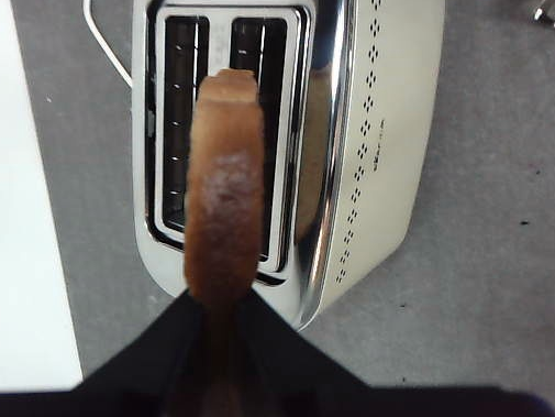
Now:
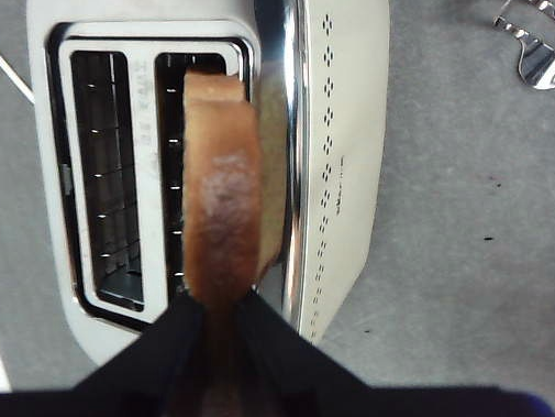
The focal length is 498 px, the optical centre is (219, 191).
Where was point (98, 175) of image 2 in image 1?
[175, 123]
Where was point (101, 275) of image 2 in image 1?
[169, 210]
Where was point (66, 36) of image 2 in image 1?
[164, 4]
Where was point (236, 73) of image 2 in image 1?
[294, 35]
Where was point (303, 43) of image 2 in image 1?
[352, 12]
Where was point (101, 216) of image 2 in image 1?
[174, 158]
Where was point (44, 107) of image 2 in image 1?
[140, 62]
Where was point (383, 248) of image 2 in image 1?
[424, 226]
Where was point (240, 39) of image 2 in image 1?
[301, 7]
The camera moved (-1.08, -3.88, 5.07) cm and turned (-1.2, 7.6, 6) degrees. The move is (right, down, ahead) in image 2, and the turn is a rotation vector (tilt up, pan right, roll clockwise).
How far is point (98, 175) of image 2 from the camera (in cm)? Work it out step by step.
Same point in image 1: (175, 123)
Lens distortion: small
With the camera's turn undone = (175, 123) rotated by (1.2, -7.6, -6) degrees = (99, 119)
Parallax in y = 119 - 175 = -56 px
Pixels from centre = 119 - 191 = -72 px
Depth = (focal length * move down - pixels from centre * move ahead) / parallax = (498 * (-3.88) - (-72) * 5.07) / (-56) = (-1932.24 - (-365.04)) / (-56) = -1567.2 / (-56) = 28.0 cm
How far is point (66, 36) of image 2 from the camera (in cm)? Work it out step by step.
Same point in image 1: (164, 4)
Lens distortion: small
With the camera's turn undone = (164, 4) rotated by (1.2, -7.6, -6) degrees = (74, -3)
Parallax in y = -3 - 36 = -39 px
Pixels from centre = -3 - 191 = -194 px
Depth = (focal length * move down - pixels from centre * move ahead) / parallax = (498 * (-3.88) - (-194) * 5.07) / (-39) = (-1932.24 - (-983.58)) / (-39) = -948.66 / (-39) = 24.3 cm
